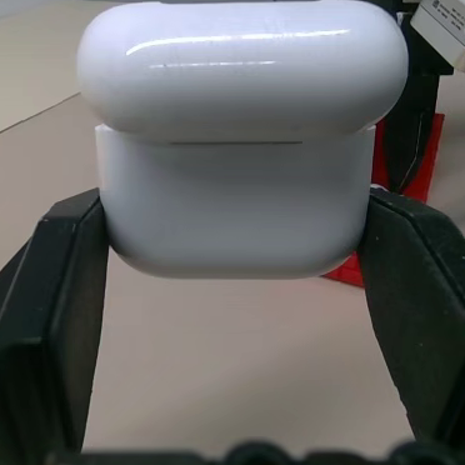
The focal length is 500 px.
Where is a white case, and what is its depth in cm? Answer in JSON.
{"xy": [238, 139], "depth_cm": 7.6}
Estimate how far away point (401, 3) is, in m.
0.210
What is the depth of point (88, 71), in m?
0.072
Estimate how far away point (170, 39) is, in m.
0.070
